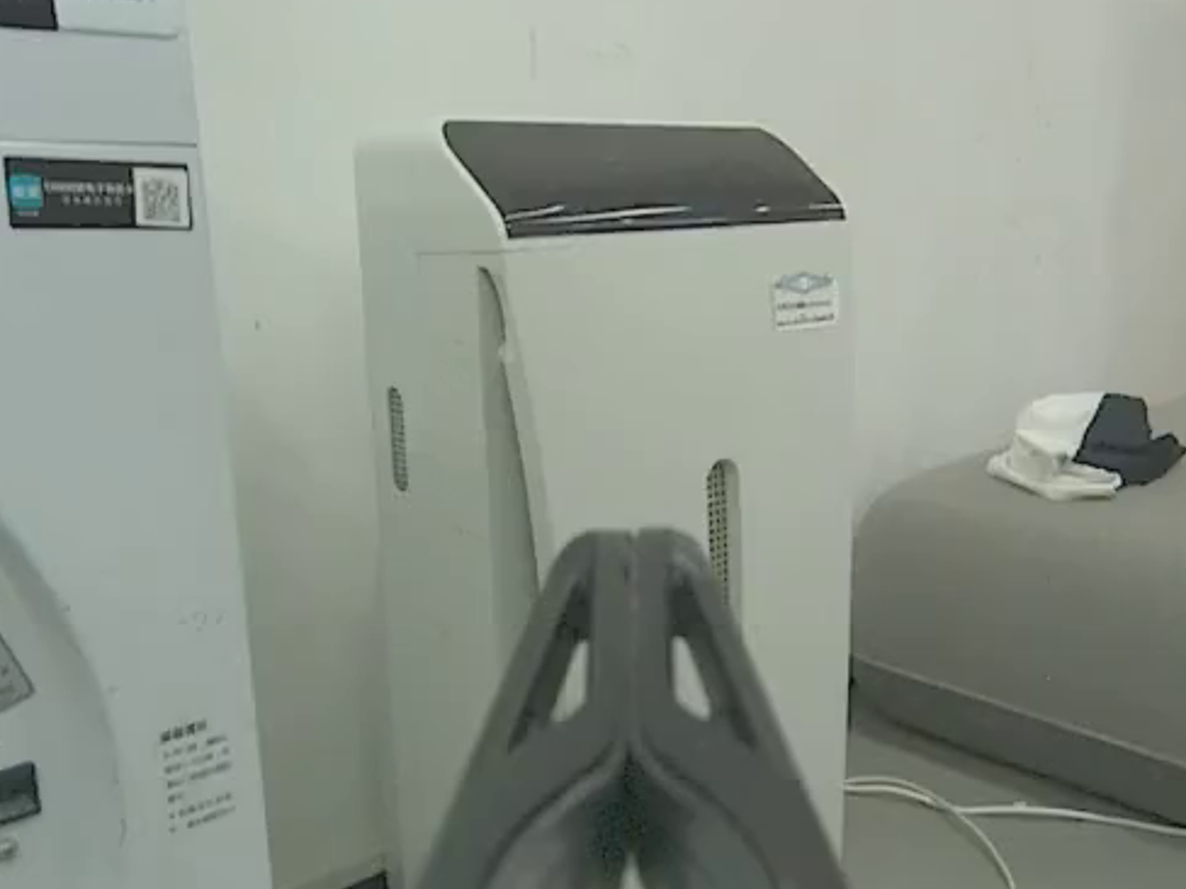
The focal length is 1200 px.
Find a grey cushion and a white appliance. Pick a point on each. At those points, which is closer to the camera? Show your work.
Grey cushion: at (1177, 640), depth ≈ 124.6 cm
White appliance: at (603, 263), depth ≈ 79.2 cm
Comparison: 79.2 < 124.6
Answer: white appliance
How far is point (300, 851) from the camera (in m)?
1.11
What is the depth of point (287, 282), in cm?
100.6
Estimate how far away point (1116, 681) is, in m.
1.30
